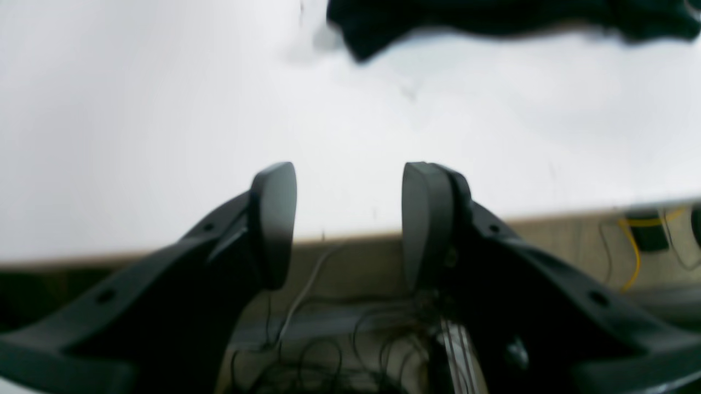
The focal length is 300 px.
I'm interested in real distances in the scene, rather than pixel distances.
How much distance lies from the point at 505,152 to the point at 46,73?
396mm

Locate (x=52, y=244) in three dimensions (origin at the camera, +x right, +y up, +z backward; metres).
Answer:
(-0.217, -0.032, -0.209)

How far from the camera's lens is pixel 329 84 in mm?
229

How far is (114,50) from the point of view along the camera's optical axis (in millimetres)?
262

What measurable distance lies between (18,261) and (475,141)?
1.099 ft

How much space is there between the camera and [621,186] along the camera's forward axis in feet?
0.61

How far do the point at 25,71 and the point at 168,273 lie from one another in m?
0.36

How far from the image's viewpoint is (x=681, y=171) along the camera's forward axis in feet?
0.60

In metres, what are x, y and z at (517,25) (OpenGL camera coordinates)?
(0.117, 0.126, -0.213)

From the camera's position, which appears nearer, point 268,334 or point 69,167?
point 69,167

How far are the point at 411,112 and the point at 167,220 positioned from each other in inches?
7.40

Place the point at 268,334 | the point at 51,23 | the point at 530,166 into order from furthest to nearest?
the point at 268,334, the point at 51,23, the point at 530,166

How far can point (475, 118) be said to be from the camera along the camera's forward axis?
20.8cm

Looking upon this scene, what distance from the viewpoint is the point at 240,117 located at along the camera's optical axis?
0.23 meters

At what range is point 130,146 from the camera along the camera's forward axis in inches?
9.04

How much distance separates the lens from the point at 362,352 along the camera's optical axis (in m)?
0.86

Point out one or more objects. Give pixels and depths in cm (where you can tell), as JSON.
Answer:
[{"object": "yellow cable", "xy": [636, 247]}, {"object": "shirt", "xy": [384, 25], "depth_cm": 21.6}]
